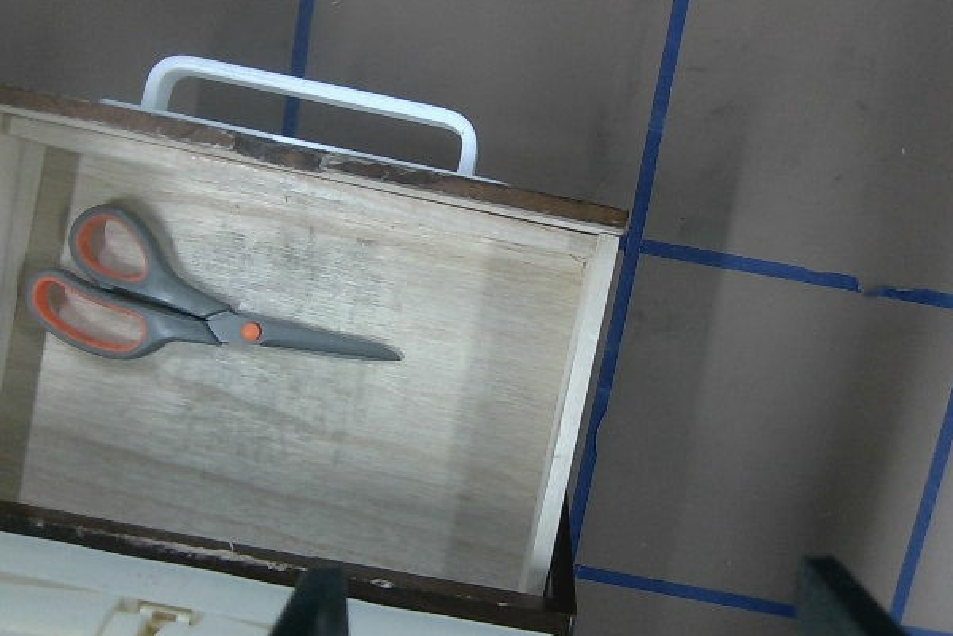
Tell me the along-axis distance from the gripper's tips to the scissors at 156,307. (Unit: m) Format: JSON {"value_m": 0.234}
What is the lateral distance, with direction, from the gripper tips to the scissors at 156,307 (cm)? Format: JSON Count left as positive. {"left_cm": 20.3}
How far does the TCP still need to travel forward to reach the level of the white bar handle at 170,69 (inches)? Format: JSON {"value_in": 8.3}
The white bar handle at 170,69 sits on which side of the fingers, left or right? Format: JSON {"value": "left"}
